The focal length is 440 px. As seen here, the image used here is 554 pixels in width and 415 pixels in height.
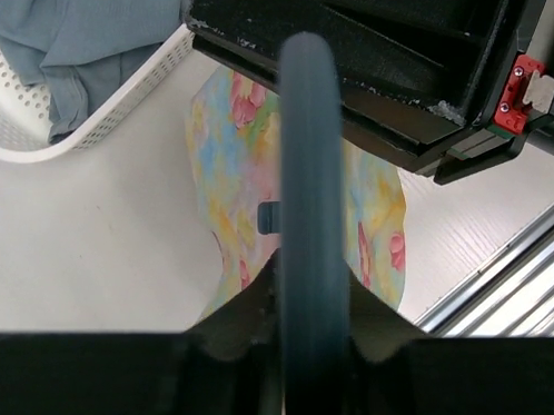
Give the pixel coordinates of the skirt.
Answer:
(224, 151)

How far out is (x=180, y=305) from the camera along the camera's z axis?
495 millimetres

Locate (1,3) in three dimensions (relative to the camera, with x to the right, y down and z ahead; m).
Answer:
(-0.299, -0.222, 0.495)

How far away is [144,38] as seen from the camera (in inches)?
18.13

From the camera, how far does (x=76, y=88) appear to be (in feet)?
1.560

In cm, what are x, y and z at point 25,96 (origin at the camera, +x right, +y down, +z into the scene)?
(-28.3, -12.6, 51.3)

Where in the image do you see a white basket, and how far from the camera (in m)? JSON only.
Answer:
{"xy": [7, 130], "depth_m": 0.478}

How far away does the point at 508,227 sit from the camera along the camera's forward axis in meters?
0.486

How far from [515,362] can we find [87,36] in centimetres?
51.6

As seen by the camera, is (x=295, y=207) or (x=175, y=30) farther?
(x=175, y=30)

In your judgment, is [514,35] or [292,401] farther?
[514,35]

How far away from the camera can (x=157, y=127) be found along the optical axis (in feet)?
1.662

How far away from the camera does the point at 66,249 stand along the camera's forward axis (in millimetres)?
504

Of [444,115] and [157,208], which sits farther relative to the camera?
[157,208]

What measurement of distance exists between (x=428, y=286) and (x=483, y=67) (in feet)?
1.361

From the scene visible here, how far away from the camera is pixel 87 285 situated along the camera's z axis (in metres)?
0.501

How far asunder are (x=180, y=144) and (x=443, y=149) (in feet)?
1.354

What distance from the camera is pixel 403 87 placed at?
110 millimetres

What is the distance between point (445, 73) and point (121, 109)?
41.5 centimetres
